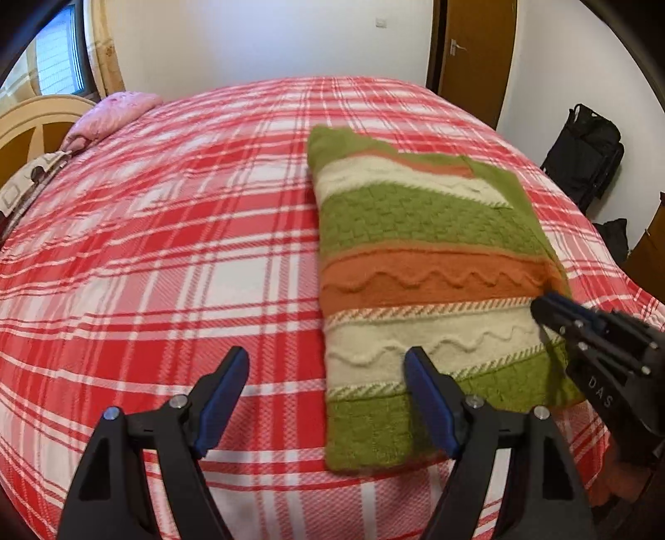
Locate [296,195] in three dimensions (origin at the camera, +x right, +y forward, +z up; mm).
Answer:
(-30, 249, 90)

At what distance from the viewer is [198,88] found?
1.422 metres

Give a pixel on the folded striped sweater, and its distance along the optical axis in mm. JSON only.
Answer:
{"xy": [419, 287], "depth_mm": 129}

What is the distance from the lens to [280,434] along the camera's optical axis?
0.118 meters

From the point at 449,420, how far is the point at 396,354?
5.1 cm

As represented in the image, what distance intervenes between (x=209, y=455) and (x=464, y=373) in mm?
141

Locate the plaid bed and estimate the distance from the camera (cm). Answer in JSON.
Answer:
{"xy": [166, 258], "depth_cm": 19.7}

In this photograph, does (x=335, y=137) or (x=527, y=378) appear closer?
(x=527, y=378)

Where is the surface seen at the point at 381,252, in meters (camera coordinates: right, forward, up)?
(0.031, 0.139, 0.017)

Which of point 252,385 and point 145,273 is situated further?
point 145,273

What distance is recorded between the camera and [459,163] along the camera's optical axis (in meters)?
0.223

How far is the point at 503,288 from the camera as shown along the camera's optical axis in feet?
0.432

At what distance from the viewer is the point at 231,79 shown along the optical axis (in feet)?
4.736

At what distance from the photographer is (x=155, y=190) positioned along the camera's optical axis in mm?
279

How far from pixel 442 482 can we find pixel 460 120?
68.5 centimetres

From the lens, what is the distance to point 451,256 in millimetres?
140

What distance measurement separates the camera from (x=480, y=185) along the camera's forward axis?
0.628 ft

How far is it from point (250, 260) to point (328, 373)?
0.114 metres

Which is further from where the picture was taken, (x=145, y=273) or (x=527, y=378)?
(x=145, y=273)
